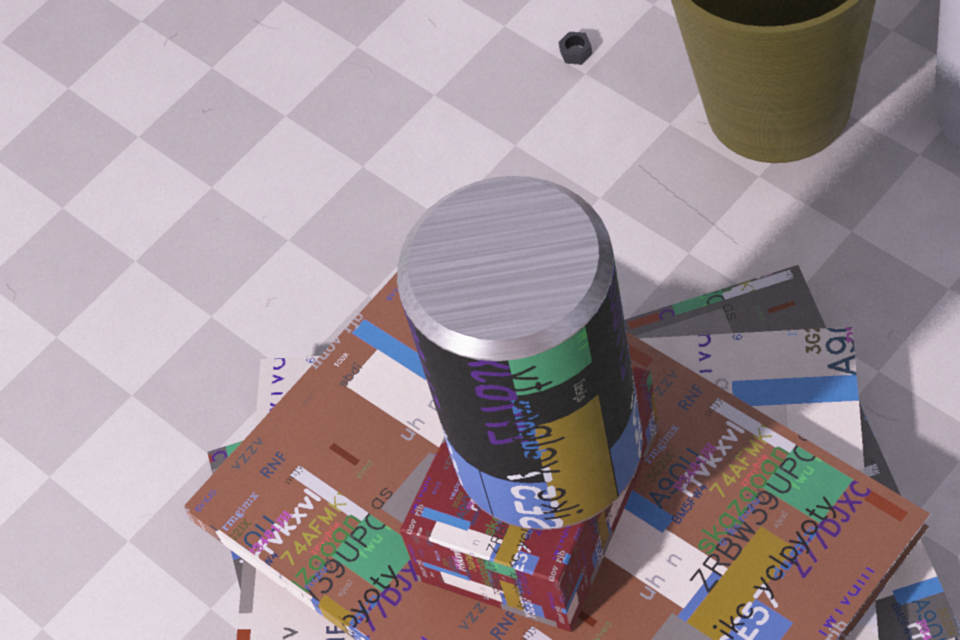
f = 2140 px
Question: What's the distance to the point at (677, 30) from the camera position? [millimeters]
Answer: 938

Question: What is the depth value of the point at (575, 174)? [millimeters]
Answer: 905

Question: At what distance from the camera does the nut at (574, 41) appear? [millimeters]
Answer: 940

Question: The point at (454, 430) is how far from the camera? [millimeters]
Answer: 688

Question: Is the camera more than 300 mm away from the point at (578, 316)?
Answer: yep

